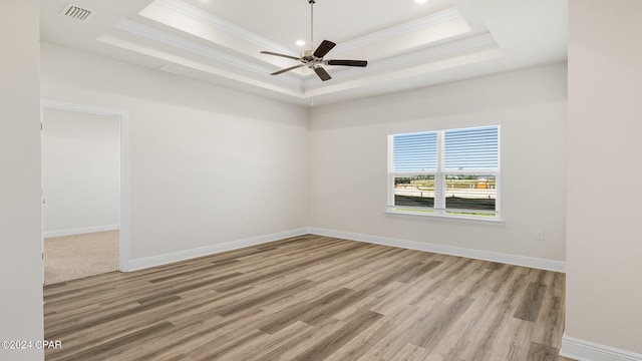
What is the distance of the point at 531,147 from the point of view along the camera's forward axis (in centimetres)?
462

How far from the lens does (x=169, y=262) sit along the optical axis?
15.9 ft

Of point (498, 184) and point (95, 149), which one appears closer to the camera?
point (498, 184)

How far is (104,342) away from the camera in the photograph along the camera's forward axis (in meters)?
2.52

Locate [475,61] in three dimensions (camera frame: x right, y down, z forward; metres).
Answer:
(2.14, -1.64, 4.36)

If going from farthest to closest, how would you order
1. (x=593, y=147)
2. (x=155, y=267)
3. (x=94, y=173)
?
(x=94, y=173), (x=155, y=267), (x=593, y=147)

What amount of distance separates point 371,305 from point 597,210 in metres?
2.07

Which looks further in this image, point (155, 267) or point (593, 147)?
point (155, 267)

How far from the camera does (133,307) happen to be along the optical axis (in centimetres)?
320

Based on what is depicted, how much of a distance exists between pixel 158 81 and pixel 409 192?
4.60 metres

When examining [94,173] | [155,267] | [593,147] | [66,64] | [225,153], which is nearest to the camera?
[593,147]

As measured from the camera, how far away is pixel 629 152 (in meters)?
2.14

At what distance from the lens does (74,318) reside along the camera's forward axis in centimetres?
295

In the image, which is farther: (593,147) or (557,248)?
(557,248)

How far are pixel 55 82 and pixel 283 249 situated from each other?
13.1 feet

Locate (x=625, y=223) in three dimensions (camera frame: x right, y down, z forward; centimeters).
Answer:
(208, 29, 216)

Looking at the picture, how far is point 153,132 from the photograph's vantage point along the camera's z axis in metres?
4.71

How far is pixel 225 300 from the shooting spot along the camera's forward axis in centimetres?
339

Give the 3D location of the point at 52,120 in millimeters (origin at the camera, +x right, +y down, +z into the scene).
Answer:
(-5875, -1307, 6930)

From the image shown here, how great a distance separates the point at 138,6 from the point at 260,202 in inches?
153

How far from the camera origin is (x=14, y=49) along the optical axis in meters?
1.70

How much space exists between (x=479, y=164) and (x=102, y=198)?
27.5ft

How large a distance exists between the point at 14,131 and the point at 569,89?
3569 mm
